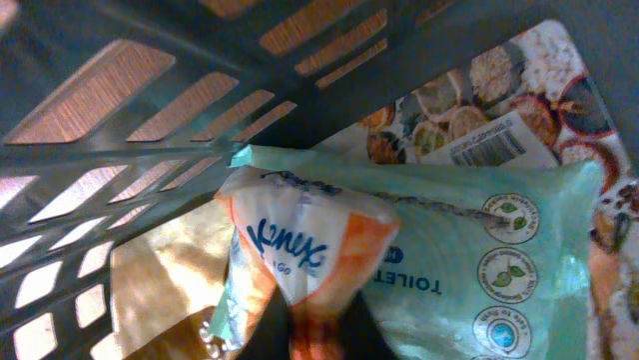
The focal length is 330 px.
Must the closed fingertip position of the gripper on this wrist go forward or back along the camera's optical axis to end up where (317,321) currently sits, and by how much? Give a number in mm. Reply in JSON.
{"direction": "back", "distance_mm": 26}

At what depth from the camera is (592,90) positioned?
11.4 centimetres

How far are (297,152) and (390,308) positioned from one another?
0.06 meters

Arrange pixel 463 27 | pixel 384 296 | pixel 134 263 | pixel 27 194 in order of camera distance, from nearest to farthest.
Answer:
pixel 27 194
pixel 384 296
pixel 463 27
pixel 134 263

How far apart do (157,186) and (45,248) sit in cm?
3.9

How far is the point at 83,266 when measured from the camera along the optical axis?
0.440ft

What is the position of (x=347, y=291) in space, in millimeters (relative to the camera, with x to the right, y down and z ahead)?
(6, 26, 76)

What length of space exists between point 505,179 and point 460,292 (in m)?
0.04

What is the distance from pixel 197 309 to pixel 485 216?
12.8 cm

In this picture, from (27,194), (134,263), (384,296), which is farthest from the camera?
(134,263)

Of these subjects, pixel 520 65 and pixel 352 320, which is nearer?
pixel 352 320

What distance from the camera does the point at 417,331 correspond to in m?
0.09

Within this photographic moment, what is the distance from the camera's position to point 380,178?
10.4 cm

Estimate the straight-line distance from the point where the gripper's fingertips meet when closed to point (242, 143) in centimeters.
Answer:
6.1

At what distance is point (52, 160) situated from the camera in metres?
0.06

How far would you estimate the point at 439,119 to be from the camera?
0.416ft

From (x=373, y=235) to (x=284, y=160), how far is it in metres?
0.05

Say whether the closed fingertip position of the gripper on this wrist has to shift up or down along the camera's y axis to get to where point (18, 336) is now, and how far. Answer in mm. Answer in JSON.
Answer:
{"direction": "down", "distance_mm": 23}

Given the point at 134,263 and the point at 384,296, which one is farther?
the point at 134,263

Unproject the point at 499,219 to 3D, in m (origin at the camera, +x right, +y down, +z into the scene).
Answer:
(0.048, 0.010, 0.087)

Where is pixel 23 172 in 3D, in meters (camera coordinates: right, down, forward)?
(-0.054, -0.002, 0.058)

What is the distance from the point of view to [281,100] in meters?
0.10

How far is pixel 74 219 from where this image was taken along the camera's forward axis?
0.10m

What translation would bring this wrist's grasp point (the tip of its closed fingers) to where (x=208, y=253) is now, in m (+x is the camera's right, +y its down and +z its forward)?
(-0.049, -0.001, 0.050)

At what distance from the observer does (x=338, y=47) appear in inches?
3.38

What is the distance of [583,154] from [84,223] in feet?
0.56

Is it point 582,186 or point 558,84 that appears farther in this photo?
point 558,84
